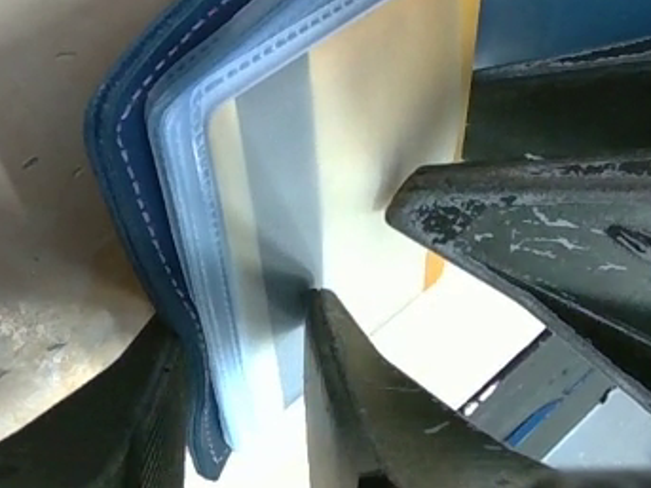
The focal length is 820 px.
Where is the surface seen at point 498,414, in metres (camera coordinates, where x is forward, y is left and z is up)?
(0.335, -0.067, -0.067)

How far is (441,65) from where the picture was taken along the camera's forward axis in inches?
5.64

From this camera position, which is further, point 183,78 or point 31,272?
point 31,272

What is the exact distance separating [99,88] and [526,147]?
0.286 feet

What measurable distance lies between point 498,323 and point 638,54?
0.493ft

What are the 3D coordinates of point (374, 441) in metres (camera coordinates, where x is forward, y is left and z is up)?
(0.083, -0.005, -0.019)

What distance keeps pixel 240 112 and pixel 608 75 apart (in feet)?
0.228

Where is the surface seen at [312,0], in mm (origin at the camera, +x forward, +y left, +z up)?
(113, 2, 34)

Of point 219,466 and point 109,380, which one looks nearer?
point 109,380

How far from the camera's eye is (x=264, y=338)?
5.76 inches

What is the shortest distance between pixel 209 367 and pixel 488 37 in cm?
7.8

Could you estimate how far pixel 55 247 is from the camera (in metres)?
0.125

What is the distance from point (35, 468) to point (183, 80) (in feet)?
0.169

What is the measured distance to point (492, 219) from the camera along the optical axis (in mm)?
133

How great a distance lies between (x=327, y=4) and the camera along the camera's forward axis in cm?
11.5

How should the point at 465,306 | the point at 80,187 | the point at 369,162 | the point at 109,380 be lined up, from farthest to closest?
the point at 465,306 > the point at 369,162 > the point at 80,187 > the point at 109,380

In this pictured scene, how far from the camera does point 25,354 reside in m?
0.135

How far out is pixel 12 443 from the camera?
78mm

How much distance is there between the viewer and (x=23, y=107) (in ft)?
0.348

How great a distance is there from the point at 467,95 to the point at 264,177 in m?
0.051

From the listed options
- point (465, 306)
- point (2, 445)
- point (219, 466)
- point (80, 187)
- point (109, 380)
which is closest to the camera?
point (2, 445)

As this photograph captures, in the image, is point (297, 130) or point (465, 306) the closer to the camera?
point (297, 130)

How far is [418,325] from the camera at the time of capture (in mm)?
238
